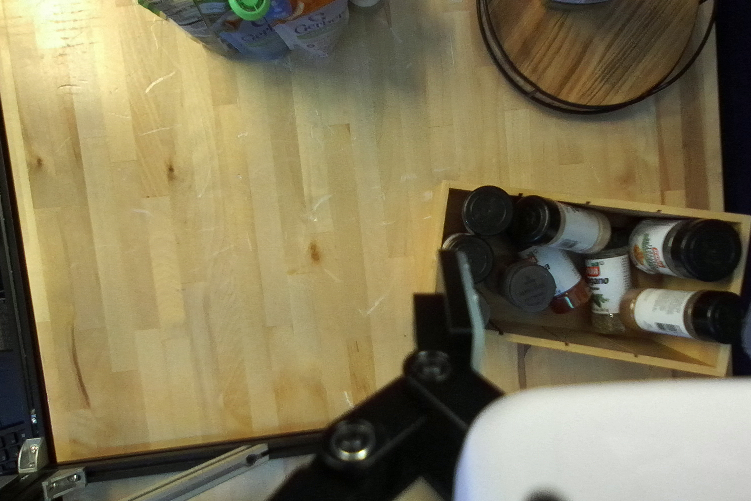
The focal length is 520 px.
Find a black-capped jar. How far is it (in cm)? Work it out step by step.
Position in the image: (684, 248)
Edge pixels: (630, 250), (741, 250)
Apparent span = 741 - 630 = 111 px
Real span ≈ 10.0 cm
Depth = focal length · real span / apparent span = 520 · 10.0 / 111 = 46.8 cm
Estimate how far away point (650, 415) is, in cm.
8.5
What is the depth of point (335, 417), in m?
0.589
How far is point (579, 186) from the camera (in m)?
0.582
